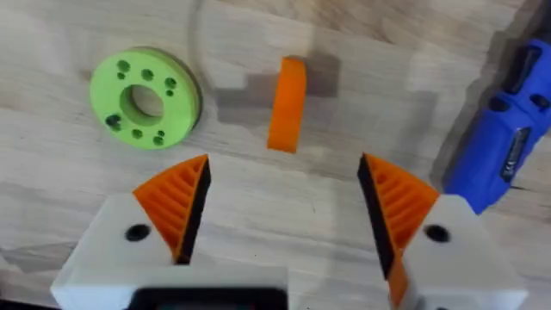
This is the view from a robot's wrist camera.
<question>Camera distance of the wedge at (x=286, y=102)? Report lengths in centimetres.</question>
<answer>Maybe 21.3 cm.</answer>
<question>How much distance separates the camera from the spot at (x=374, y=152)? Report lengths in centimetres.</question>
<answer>It's roughly 30.4 cm from the lens.</answer>
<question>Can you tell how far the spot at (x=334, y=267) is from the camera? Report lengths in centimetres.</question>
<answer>I'd say 38.6 cm.</answer>
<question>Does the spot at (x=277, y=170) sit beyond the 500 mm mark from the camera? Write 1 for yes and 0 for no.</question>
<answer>0</answer>
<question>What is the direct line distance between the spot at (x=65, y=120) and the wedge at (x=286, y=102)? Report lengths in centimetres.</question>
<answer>They're about 22.6 cm apart.</answer>
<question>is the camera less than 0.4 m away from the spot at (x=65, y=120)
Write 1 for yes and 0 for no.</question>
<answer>1</answer>
